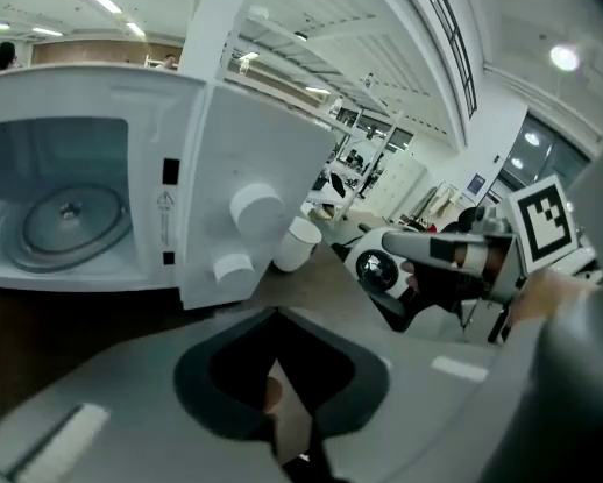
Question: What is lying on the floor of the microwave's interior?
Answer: A round turntable plate.

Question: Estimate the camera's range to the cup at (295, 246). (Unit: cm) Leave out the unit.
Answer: 29.3

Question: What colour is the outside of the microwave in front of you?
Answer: The outside of the microwave is white.

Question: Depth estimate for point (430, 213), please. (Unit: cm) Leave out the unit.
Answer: 379.8

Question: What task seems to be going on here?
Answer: Opening or using a microwave with grippers.

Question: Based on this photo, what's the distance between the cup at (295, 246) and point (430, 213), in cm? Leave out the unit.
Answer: 472.8

